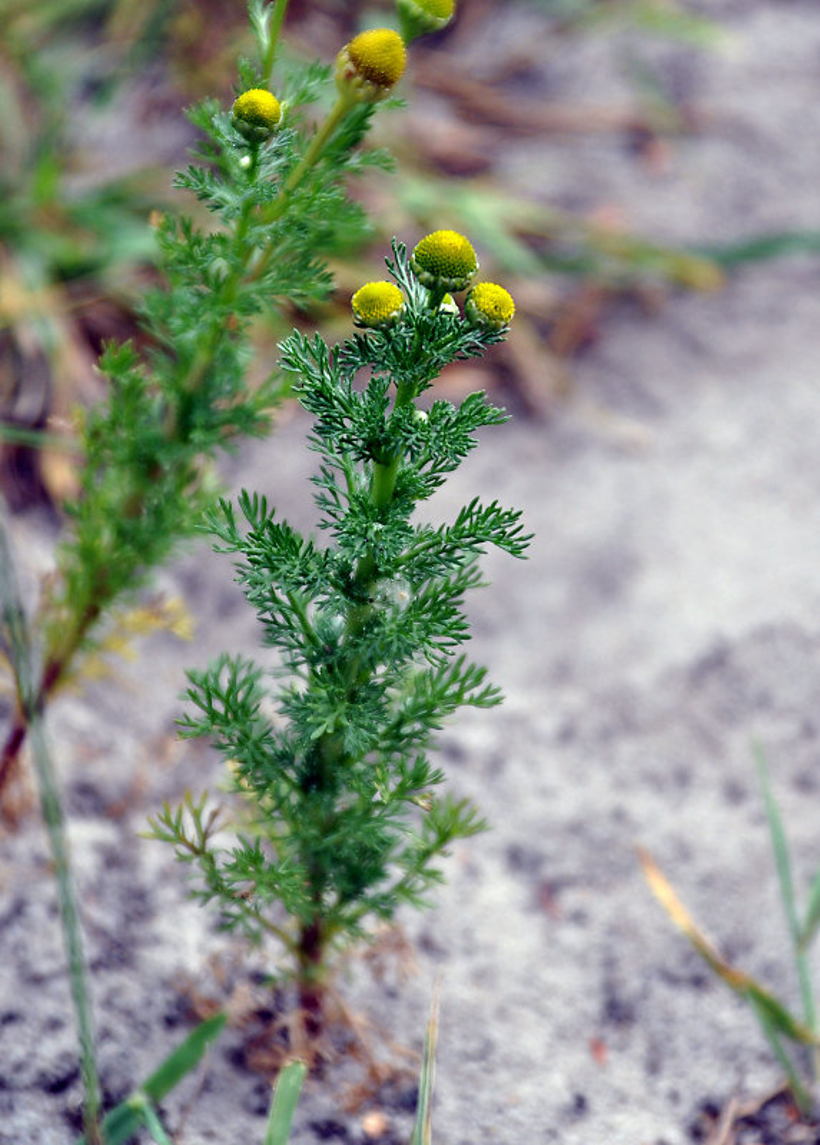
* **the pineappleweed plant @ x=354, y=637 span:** 10.0 cm
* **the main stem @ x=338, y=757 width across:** 0.3 cm
